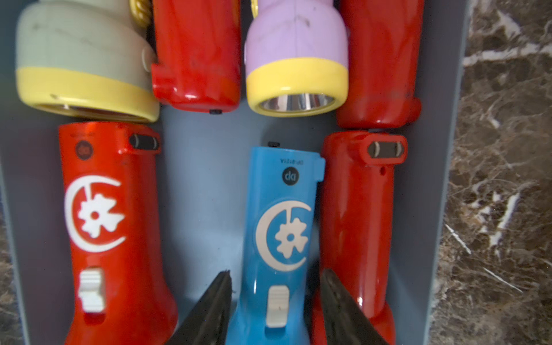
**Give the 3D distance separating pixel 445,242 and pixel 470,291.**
4.5 centimetres

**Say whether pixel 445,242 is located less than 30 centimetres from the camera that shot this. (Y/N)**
Y

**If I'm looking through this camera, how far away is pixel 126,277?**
8.9 centimetres

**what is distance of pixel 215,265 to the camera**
12.7 centimetres

